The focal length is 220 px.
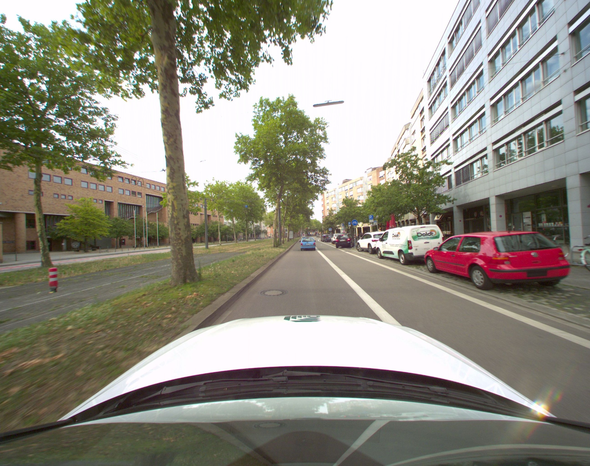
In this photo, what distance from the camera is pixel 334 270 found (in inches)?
366

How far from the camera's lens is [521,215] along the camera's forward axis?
1714 centimetres

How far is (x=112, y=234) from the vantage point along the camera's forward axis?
153ft

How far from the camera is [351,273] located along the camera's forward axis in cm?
843

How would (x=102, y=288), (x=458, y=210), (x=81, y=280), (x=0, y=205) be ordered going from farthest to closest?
1. (x=0, y=205)
2. (x=458, y=210)
3. (x=81, y=280)
4. (x=102, y=288)

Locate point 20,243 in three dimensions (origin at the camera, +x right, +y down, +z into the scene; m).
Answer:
(-52.40, 2.13, 41.56)

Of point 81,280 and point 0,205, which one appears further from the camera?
point 0,205

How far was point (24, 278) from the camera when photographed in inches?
396

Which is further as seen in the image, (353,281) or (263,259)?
(263,259)

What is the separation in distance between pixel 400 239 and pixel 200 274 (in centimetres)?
891

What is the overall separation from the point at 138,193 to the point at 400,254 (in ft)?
252

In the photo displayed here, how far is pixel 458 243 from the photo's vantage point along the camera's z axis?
665 cm

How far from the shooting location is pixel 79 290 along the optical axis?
25.0 feet

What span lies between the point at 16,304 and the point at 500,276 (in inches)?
503

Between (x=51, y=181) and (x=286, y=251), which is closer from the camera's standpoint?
(x=286, y=251)

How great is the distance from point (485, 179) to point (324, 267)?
1613cm

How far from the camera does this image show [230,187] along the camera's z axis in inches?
2001

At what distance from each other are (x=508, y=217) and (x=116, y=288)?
92.8ft

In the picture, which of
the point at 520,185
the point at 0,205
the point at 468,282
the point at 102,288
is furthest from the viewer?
the point at 0,205

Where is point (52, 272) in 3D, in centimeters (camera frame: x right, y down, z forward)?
(-1317, 212, 1177)

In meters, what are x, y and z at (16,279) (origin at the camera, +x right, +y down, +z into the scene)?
(-12.64, 2.10, 9.86)

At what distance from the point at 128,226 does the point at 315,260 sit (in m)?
52.3

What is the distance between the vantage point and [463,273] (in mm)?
6380
